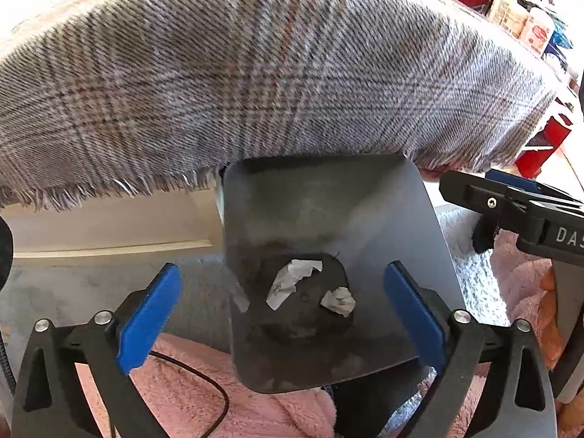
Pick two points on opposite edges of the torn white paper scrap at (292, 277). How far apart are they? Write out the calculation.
Real span ≈ 4.3 cm
Endpoints: (265, 301), (312, 260)
Span in the image = √((312 − 265)² + (301 − 260)²) = 62 px
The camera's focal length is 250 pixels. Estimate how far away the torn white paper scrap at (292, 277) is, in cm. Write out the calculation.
Depth = focal length × real span ÷ span in the image = 250 × 4.3 ÷ 62 = 17.3 cm
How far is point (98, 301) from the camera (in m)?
0.317
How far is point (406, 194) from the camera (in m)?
0.213
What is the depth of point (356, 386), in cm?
25.8
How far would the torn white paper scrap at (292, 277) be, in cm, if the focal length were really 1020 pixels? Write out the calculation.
Depth = focal length × real span ÷ span in the image = 1020 × 4.3 ÷ 62 = 70.7 cm
